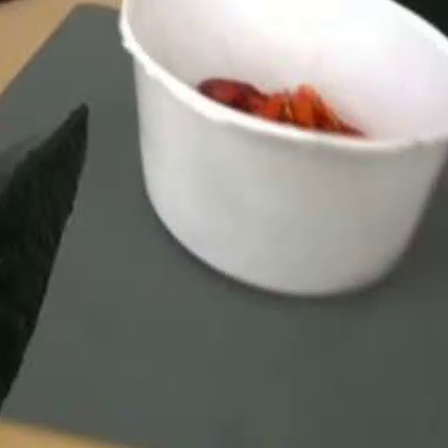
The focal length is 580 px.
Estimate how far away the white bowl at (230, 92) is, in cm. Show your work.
True span ~ 19.6 cm
Edge pixels: (121, 30), (426, 204)
Apparent span = sqrt((426 - 121)**2 + (204 - 30)**2) = 351 px
Distance = focal length * true span / apparent span = 580 * 19.6 / 351 = 32.4 cm
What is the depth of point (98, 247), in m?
0.350
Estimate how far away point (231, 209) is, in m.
0.321
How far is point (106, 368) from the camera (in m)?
0.292
